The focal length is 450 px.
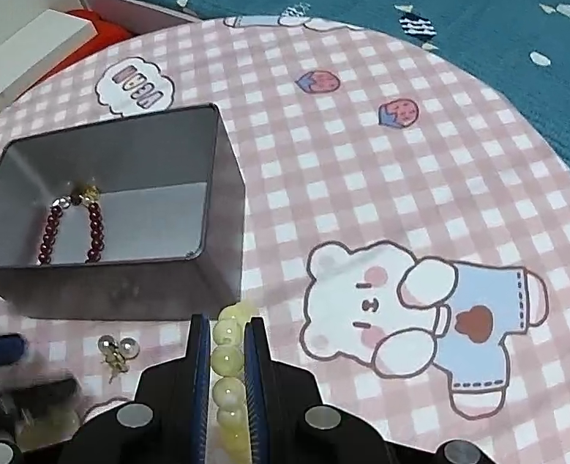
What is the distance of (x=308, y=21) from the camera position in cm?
36.4

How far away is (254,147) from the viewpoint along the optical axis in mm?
298

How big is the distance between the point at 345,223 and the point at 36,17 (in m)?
1.382

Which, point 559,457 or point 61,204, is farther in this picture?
point 61,204

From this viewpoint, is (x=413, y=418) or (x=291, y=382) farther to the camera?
(x=413, y=418)

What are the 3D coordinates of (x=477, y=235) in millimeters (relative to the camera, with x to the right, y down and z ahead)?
(109, 3, 240)

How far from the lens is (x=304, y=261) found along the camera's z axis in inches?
9.79

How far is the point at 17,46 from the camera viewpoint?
1.065m

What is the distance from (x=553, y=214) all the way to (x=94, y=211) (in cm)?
29.3

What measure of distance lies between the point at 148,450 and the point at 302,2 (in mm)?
957

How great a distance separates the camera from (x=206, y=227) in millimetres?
189

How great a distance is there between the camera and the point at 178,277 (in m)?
0.195

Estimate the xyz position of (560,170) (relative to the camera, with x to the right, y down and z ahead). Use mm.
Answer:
(181, -37, 252)

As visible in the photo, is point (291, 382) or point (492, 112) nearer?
point (291, 382)

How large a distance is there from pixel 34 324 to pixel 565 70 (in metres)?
0.871

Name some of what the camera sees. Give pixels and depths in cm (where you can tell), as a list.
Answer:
- grey metal tin (225,210)
- blue quilt (518,34): 73.9 cm
- pale yellow bead bracelet (230,385)
- red bead bracelet (50,239)

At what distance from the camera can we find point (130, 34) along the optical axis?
1.116 m

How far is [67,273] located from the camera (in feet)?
0.631
